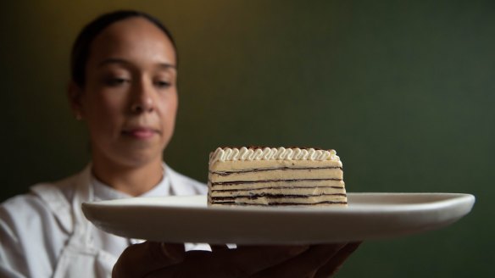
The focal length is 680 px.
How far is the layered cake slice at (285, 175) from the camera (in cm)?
58.2
